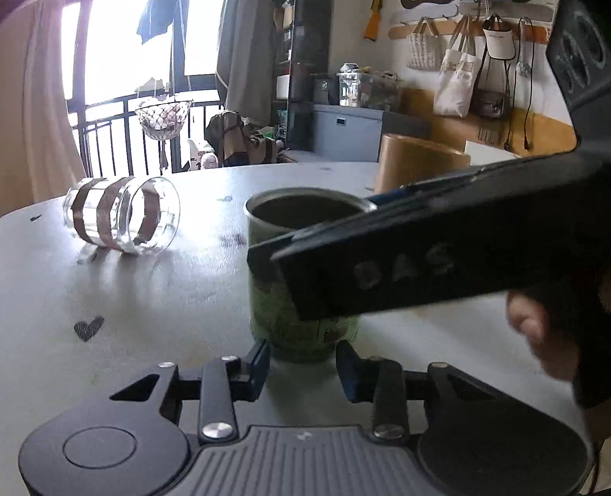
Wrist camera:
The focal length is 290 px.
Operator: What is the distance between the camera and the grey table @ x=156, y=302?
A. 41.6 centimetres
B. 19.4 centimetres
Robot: B. 19.4 centimetres
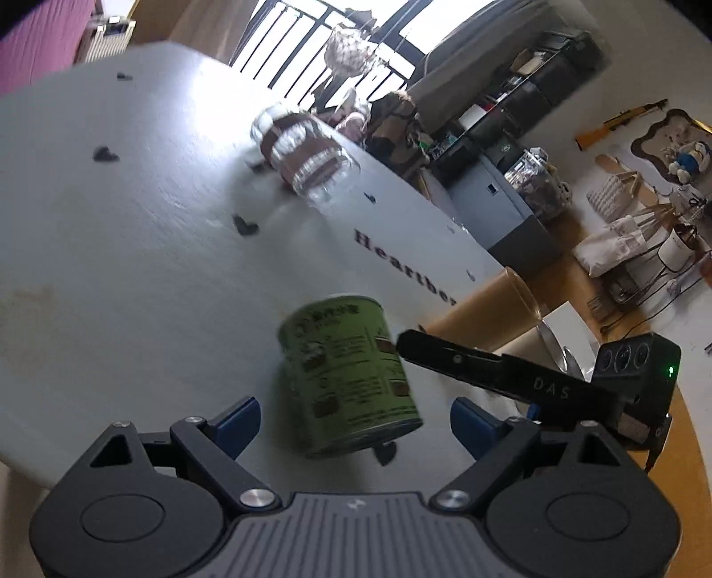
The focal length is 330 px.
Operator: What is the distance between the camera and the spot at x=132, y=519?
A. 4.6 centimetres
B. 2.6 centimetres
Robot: A. 4.6 centimetres
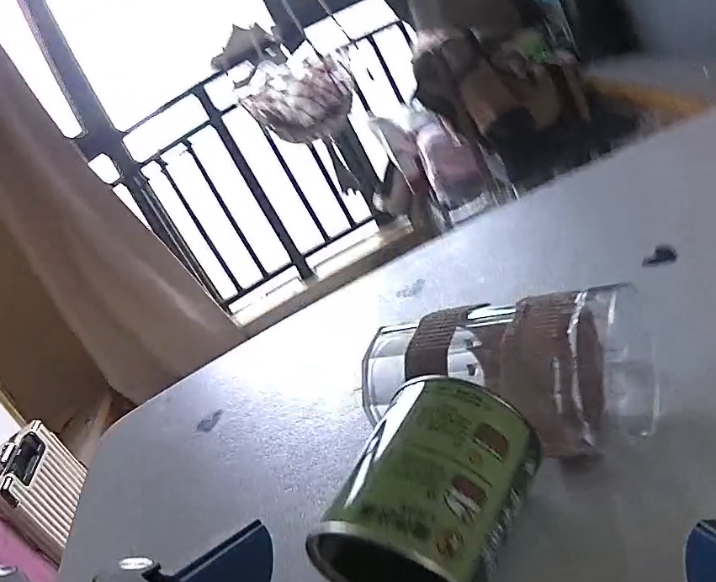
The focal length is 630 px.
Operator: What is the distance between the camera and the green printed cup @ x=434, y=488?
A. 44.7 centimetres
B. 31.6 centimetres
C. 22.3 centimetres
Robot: C. 22.3 centimetres
